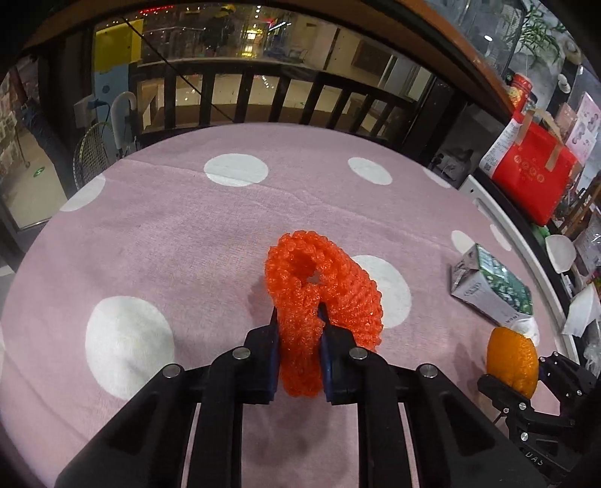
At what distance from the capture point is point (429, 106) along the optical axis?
829mm

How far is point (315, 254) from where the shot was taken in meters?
0.113

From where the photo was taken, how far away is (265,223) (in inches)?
7.57

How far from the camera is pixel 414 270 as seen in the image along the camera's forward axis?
206 mm

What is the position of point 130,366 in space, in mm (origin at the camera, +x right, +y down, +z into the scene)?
(-101, 68, 96)

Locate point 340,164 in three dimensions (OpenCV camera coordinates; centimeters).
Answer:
(5.3, -11.7, 29.4)

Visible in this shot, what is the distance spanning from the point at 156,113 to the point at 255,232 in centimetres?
88.9

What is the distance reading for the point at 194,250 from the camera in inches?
6.24

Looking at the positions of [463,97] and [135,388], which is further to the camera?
[463,97]

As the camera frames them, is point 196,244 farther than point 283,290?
Yes

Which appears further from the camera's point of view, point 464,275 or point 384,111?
point 384,111

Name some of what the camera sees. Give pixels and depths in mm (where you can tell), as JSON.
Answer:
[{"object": "dark wooden railing", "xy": [280, 98], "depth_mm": 748}, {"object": "pink dotted tablecloth", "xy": [188, 233], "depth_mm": 166}, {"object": "orange foam fruit net", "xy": [331, 285]}, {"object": "red bag", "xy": [533, 173]}]

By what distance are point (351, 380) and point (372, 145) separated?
0.409 meters

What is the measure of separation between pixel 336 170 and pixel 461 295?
0.211 metres

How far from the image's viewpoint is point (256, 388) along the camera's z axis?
62 millimetres

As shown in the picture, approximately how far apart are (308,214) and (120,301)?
0.174 m

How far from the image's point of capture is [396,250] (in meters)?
0.216

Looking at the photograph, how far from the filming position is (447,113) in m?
0.774
